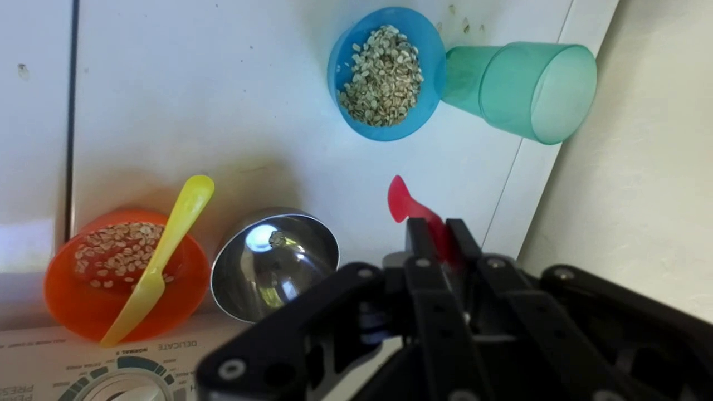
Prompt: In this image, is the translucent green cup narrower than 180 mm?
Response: Yes.

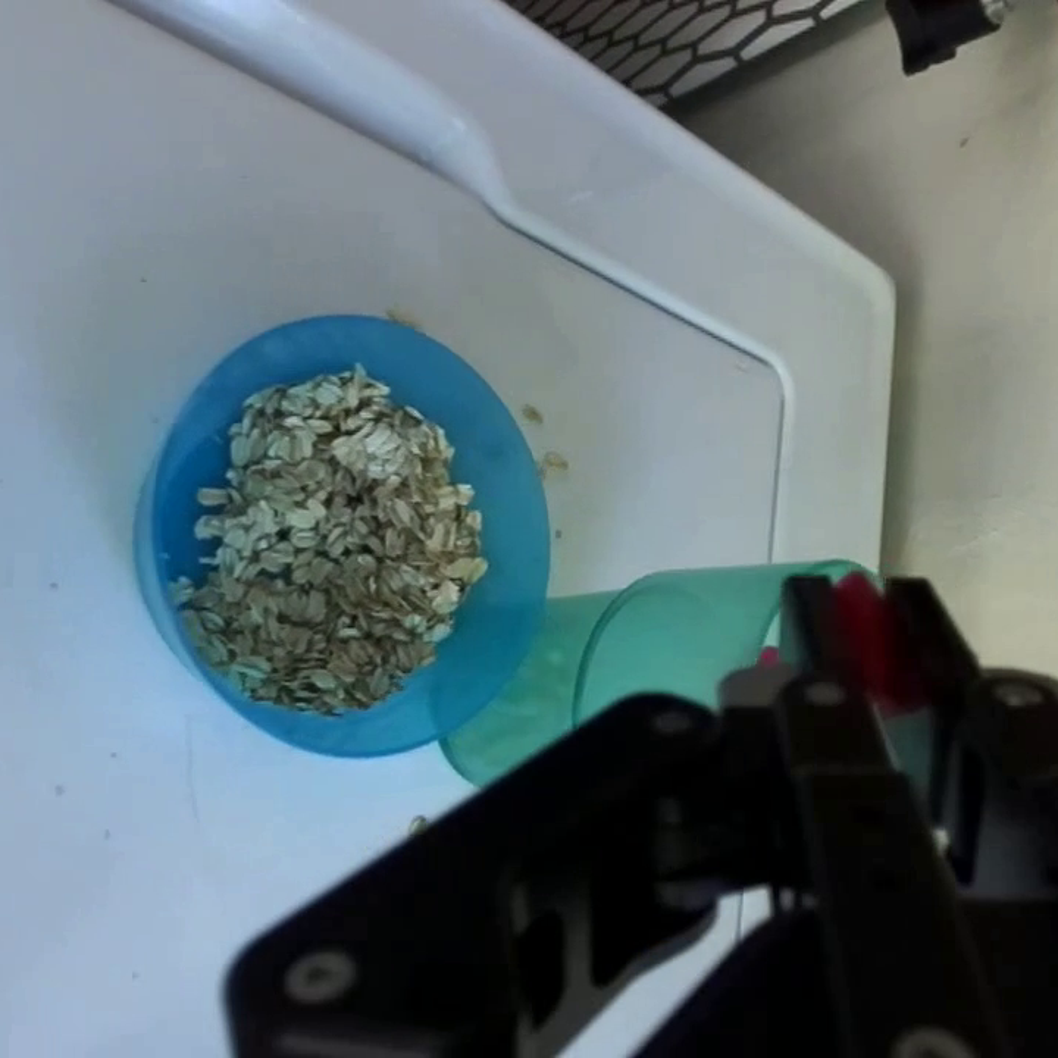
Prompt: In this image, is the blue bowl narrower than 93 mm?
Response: No.

